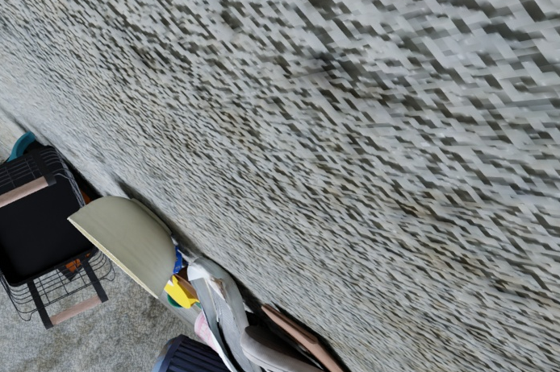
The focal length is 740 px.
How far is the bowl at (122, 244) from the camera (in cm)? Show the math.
Endpoints: (74, 213), (163, 293)
Physical size: about 15.1 cm
Apparent size = sqrt((163 - 74)^2 + (293 - 213)^2) = 120 px
Depth = focal length * physical size / apparent size = 740 * 15.1 / 120 = 93.1 cm
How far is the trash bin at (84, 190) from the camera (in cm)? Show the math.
Endpoints: (15, 141), (80, 264)
Physical size: about 23.9 cm
Apparent size = sqrt((80 - 15)^2 + (264 - 141)^2) = 139 px
Depth = focal length * physical size / apparent size = 740 * 23.9 / 139 = 127.2 cm
